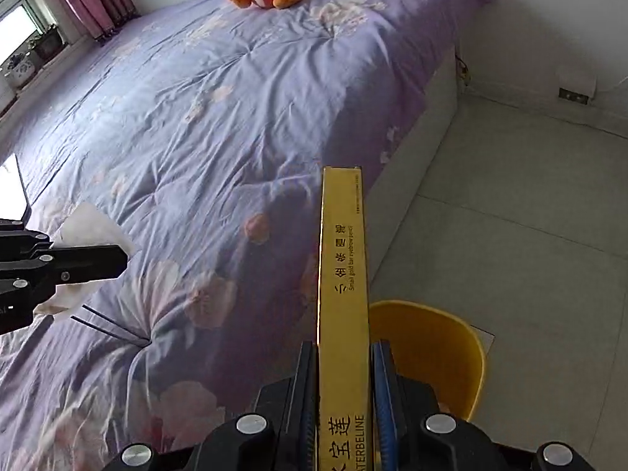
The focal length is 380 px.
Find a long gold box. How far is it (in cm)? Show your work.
Position in the image: (343, 294)
Edges: (317, 361), (369, 359)
Span in pixels = √((369 - 317)² + (361 - 359)²) = 52 px
True span ≈ 1.6 cm
Distance from the camera = focal length · true span / span in pixels = 380 · 1.6 / 52 = 11.7 cm
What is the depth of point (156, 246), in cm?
55.1
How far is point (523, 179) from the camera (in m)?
1.053
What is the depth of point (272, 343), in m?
0.520
